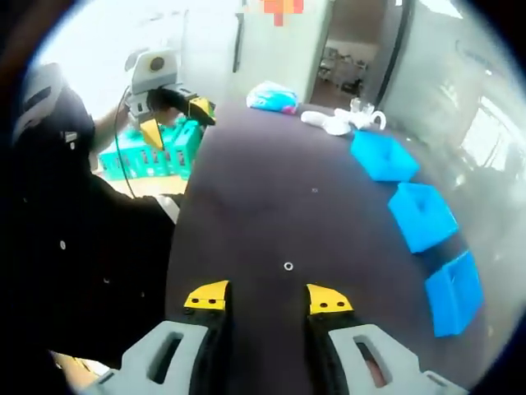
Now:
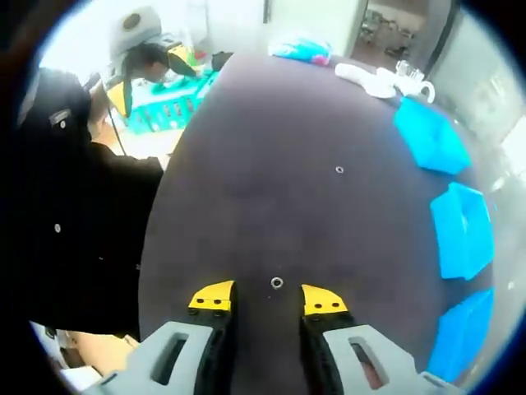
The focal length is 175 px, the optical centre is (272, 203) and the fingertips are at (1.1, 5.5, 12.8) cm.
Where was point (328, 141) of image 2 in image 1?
[303, 172]
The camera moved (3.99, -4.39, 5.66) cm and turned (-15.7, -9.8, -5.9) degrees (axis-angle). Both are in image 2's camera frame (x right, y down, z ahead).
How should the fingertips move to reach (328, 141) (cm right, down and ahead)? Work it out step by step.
In image 1: (303, 172)
Lens distortion: too large to triangulate
Depth ~ 19.4 cm
Right of the camera ~ 6.8 cm
Down from the camera ~ -7.4 cm
From the fingertips = (right, down, depth) - fingertips = (6.8, -7.4, 19.4) - (1.1, 5.5, 12.8) = (5.7, -12.9, 6.6) cm
Is that point where the fingertips would close? no
